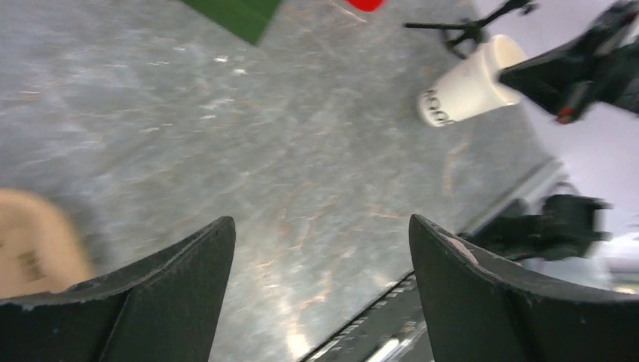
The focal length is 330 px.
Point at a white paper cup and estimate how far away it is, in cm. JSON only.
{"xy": [466, 93], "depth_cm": 42.9}
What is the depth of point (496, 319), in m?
0.07
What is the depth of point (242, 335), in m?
0.33
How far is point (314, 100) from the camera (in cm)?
43.8
